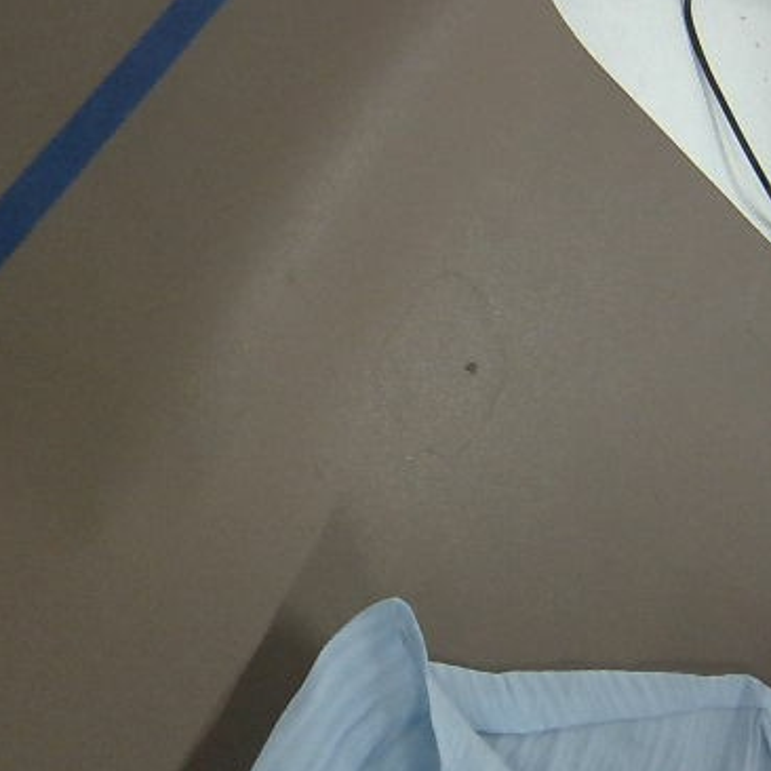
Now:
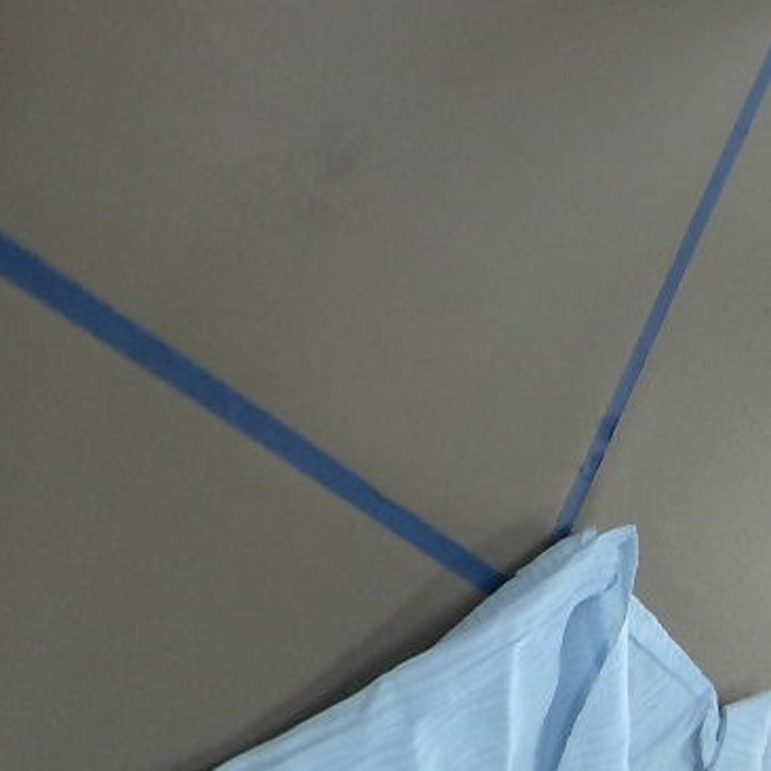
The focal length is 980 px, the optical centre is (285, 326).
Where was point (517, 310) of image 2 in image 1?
out of view
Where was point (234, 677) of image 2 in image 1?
out of view
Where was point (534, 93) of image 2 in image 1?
out of view
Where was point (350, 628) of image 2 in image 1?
out of view
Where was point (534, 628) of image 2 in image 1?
out of view
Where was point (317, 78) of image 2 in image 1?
out of view
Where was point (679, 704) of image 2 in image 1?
out of view
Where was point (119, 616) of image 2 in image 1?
out of view
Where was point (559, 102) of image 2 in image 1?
out of view
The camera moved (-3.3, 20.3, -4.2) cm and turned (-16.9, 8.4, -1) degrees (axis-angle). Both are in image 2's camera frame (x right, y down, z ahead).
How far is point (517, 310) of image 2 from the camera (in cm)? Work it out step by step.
In image 1: out of view, so can't triangulate
Depth: about 37.0 cm
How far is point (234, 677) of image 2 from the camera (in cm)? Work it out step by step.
In image 1: out of view, so can't triangulate
Depth: about 31.2 cm
